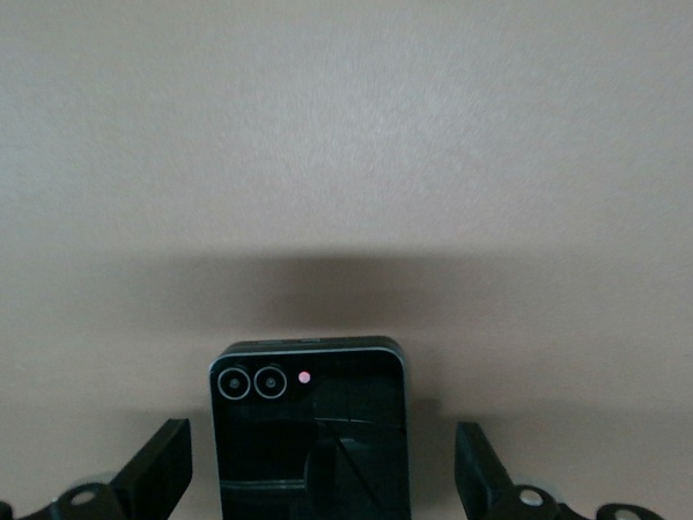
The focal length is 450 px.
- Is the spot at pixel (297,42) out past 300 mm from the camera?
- No
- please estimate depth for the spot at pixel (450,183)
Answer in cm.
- Its depth is about 15.9 cm.
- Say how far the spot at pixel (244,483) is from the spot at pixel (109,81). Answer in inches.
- I'd say 5.7 in.
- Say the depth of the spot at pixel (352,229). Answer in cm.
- 16.3 cm from the camera.
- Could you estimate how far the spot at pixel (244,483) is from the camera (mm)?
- About 144 mm from the camera.
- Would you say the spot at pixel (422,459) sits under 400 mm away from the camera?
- Yes
